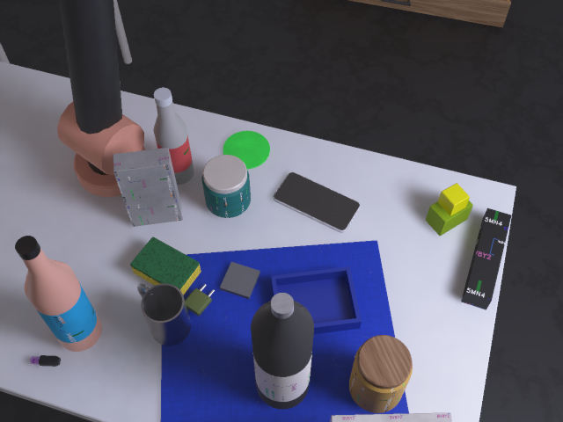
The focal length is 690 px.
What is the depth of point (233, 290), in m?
1.236
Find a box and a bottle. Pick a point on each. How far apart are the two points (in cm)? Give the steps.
Box: pixel (148, 186), depth: about 122.3 cm
Bottle: pixel (59, 297), depth: about 103.1 cm
Offset in the image plane: about 19.7 cm
Depth offset = 122.3 - 103.1 = 19.2 cm
Distance = sqrt(offset in the image plane^2 + depth offset^2) = sqrt(19.7^2 + 19.2^2) = 27.5 cm
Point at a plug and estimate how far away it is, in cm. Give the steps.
Position in the image: (198, 301)
Edges: (192, 292), (208, 305)
Apparent span = sqrt((208 - 192)^2 + (305 - 292)^2) = 21 px
Real span: about 3.9 cm
Distance from the camera = focal length * real span / apparent span = 690 * 3.9 / 21 = 128.1 cm
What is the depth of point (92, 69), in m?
1.144
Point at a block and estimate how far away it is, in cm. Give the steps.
Position in the image: (453, 199)
Edges: (445, 189), (461, 208)
Apparent span = sqrt((461 - 445)^2 + (208 - 189)^2) = 25 px
Real span: about 4.7 cm
Distance from the camera = focal length * real span / apparent span = 690 * 4.7 / 25 = 129.7 cm
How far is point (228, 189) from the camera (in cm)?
125.5
